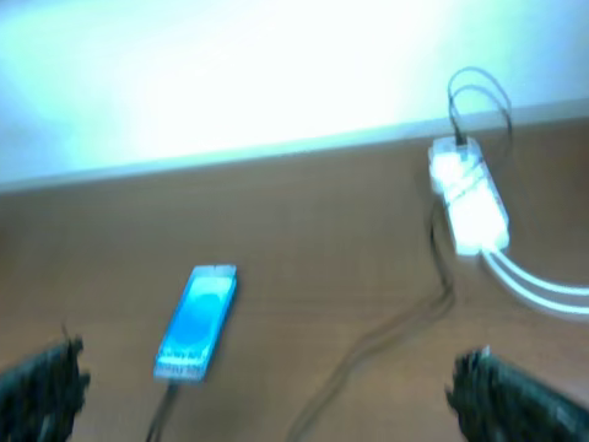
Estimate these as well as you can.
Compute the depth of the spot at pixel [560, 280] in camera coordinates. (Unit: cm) 47.5 centimetres
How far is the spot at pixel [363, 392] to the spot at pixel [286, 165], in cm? 47.4 centimetres
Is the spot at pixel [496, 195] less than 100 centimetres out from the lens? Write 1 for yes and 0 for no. 1
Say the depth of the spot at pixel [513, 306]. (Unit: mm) 462 millimetres
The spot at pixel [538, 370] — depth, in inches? 16.0 inches
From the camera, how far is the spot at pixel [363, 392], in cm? 42.2 centimetres
